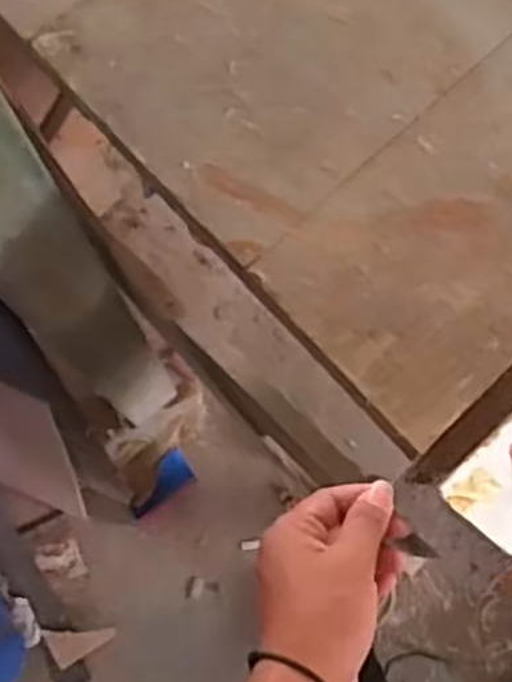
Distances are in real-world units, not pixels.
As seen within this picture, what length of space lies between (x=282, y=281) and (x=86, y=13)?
0.218 metres

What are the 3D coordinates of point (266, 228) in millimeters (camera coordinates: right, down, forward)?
(6, -68, 548)

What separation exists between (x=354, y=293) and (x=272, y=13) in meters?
0.195

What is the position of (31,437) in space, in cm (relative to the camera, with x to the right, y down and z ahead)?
(-30.3, 13.1, 127.3)

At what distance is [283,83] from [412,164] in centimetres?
9.7

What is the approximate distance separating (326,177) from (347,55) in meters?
0.087

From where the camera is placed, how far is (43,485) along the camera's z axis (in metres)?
1.310

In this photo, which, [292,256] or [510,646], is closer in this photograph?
[292,256]

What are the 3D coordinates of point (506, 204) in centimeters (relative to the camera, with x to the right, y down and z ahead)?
(15.4, -8.4, 55.4)

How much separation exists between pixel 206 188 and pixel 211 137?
0.034m

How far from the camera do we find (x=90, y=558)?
132.3cm

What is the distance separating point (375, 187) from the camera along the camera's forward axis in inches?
21.99

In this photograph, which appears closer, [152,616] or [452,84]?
[452,84]

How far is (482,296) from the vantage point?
53.9 centimetres

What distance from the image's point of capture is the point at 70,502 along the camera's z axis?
4.289 ft

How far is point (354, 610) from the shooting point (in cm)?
44.7

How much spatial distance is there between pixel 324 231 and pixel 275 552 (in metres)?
0.193

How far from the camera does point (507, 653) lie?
124.9 cm

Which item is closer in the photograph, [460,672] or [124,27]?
[124,27]

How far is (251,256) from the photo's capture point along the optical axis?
0.550 metres

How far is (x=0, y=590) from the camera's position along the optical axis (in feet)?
4.317
